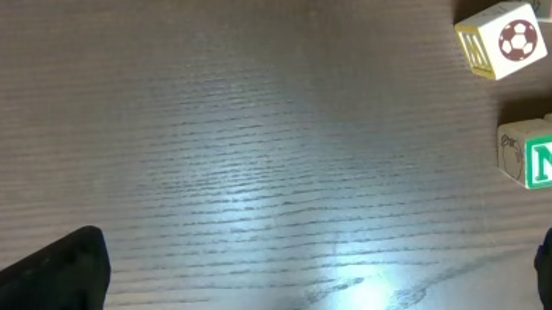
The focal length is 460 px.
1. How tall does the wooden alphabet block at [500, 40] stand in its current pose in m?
0.031 m.
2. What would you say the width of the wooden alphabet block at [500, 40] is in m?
0.039 m.
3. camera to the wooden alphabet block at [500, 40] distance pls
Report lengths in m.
0.230 m.
